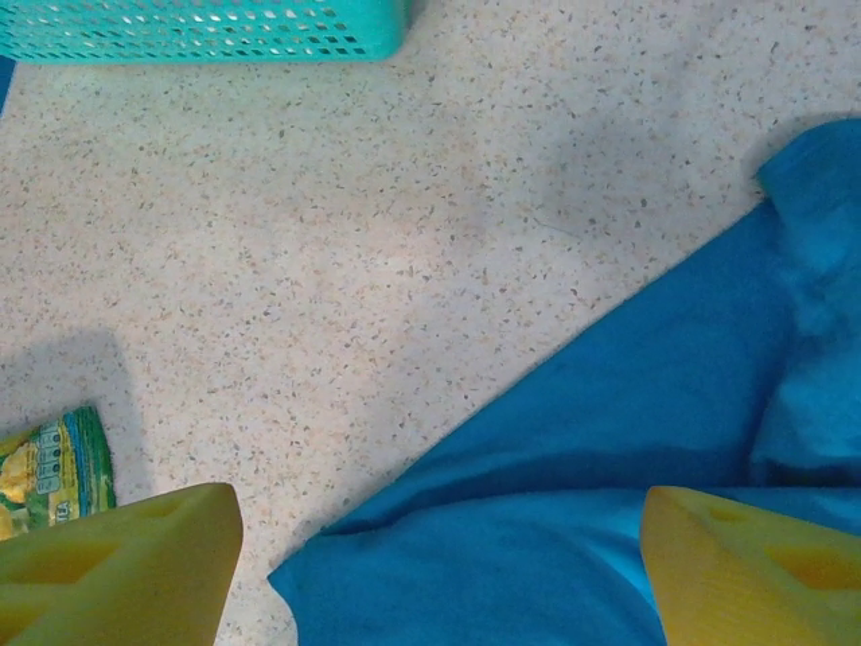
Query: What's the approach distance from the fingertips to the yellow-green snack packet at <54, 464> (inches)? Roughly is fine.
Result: Looks like 6 inches.
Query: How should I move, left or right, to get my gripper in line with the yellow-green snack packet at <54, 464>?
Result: That's left.
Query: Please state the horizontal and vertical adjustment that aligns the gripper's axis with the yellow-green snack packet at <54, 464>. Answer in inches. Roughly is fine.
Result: Go 8 inches left and 5 inches down.
